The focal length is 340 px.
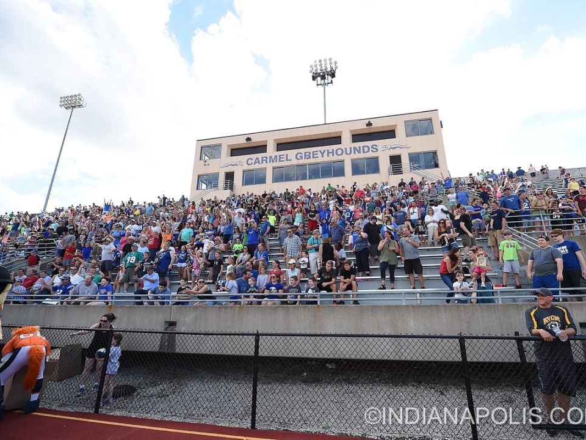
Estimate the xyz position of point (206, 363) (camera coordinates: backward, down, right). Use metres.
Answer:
(-8.99, 3.79, -2.26)

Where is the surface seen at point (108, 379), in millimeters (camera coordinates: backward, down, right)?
(-6969, 3208, -3684)

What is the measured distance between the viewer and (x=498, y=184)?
17524 mm

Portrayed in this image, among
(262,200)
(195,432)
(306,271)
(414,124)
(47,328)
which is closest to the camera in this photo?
(195,432)

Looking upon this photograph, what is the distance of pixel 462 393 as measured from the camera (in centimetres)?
655

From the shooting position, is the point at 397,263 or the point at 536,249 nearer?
the point at 536,249

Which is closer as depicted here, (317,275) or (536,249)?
(536,249)

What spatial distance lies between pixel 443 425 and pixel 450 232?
19.5 ft

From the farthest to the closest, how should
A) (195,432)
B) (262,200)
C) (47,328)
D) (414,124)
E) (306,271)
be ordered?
(414,124) → (262,200) → (306,271) → (47,328) → (195,432)

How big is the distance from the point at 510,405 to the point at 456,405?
92 cm

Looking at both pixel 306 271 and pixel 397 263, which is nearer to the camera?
pixel 397 263

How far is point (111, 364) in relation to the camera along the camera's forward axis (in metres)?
7.00

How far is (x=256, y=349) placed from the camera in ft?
17.5

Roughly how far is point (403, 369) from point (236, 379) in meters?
3.94

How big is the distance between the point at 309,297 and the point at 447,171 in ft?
67.2

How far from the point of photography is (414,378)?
7233 millimetres

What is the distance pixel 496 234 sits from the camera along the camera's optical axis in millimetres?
9430

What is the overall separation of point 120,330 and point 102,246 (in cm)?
907

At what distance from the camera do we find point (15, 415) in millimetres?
5934

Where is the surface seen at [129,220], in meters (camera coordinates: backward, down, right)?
(-19.47, 0.05, -9.20)

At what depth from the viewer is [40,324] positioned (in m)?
11.3

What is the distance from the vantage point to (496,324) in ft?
22.3

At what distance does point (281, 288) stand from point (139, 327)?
422 centimetres
